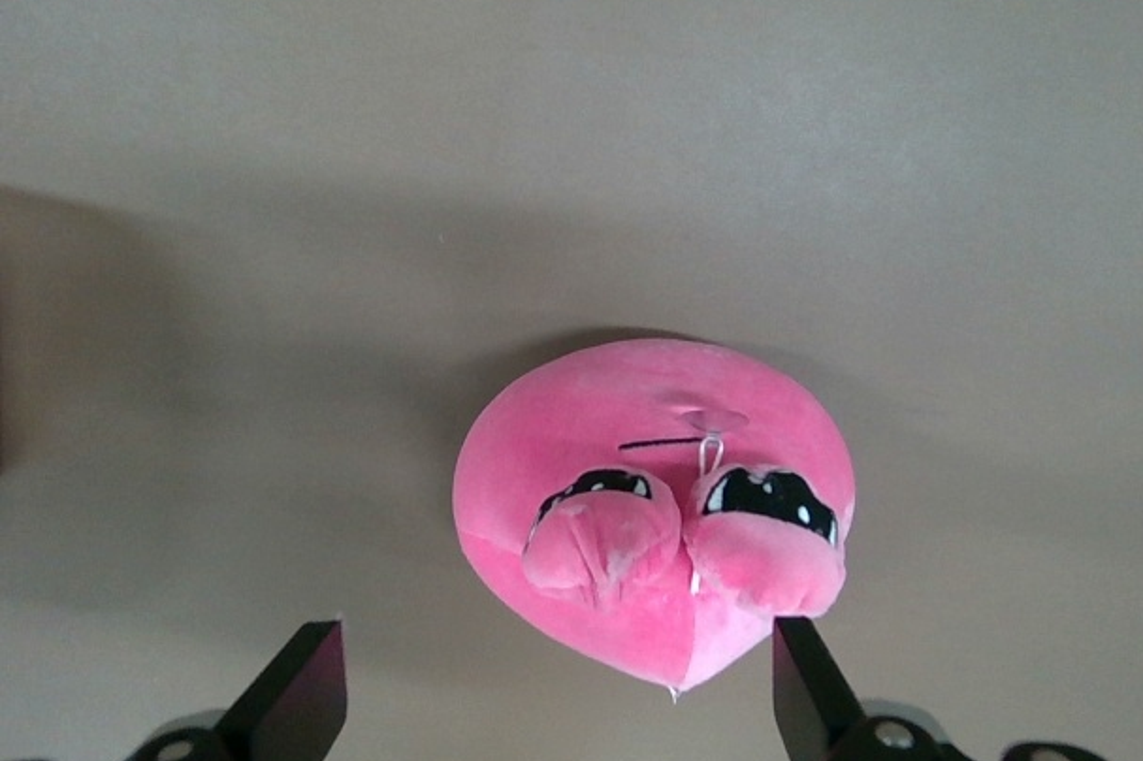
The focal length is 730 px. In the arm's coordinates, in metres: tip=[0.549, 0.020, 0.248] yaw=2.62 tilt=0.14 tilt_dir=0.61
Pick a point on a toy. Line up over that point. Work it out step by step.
Toy: pixel (650, 496)
Going straight down, the gripper lands at: (585, 492)
Error right in the picture ≈ 0.021 m
Error up in the picture ≈ -0.003 m
Picture right, in the arm's axes = (cos(yaw), sin(yaw)) = (cos(2.62), sin(2.62)) = (-0.867, 0.498)
Picture up, in the arm's axes = (-sin(yaw), cos(yaw)) = (-0.498, -0.867)
Move = error right × picture right + error up × picture up = 0.021 × (-0.867, 0.498) + (-0.003) × (-0.498, -0.867) = (-0.017, 0.013) m
Target = tip + move = (0.549, 0.020) + (-0.017, 0.013) = (0.532, 0.033) m
Length of the move = √((-0.017)² + 0.013²) = 0.021 m
Lined up before moving (within 0.02 m)? 0.021 ≥ 0.02, so no
